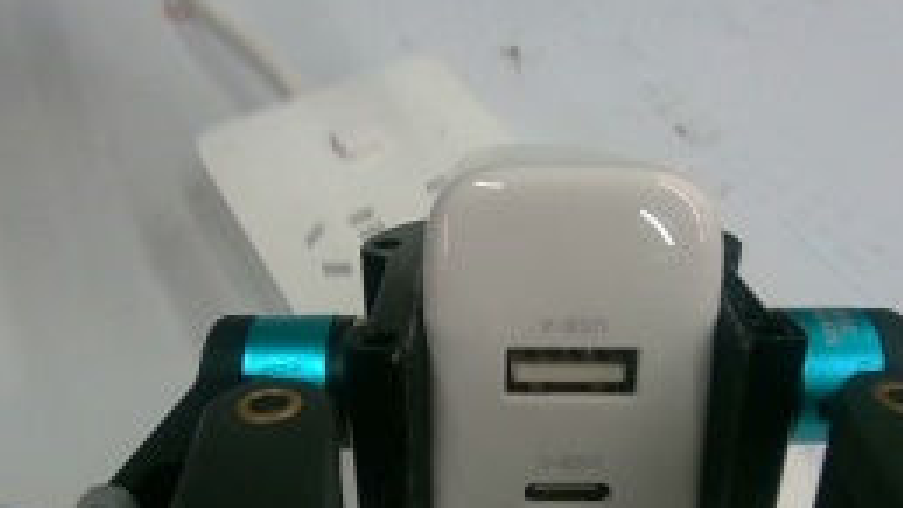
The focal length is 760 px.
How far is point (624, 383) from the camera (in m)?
0.09
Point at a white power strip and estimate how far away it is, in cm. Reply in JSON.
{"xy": [316, 183], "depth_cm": 22.3}
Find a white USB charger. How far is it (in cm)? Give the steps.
Location: (568, 408)
Endpoints: (432, 394), (708, 394)
Apparent span = 708 - 432 = 276 px
Physical span ~ 3.3 cm
Distance = focal length * physical span / apparent span = 760 * 3.3 / 276 = 9.1 cm
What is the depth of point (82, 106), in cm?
27.5
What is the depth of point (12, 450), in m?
0.20
